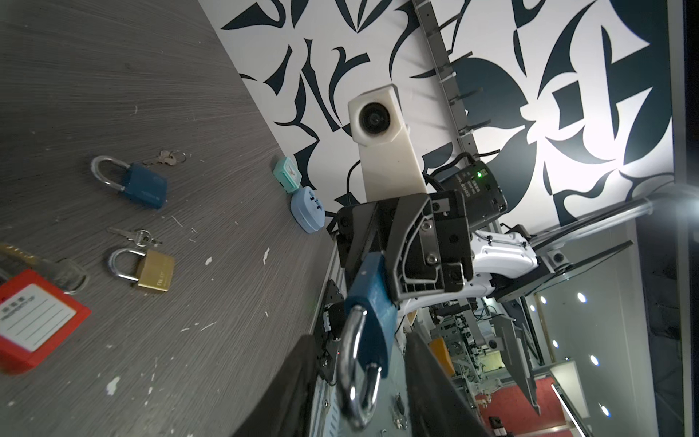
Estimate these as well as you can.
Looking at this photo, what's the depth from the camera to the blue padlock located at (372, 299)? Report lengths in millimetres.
96 mm
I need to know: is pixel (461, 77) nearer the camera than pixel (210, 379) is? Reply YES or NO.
NO
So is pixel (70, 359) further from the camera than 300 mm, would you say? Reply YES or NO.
NO
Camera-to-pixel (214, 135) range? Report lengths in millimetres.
410 mm
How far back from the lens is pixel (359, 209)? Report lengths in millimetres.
180 mm
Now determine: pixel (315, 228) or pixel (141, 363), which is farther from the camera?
pixel (315, 228)
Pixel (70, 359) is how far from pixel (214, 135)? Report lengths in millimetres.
322 mm
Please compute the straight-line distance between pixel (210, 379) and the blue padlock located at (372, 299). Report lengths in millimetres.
263 mm
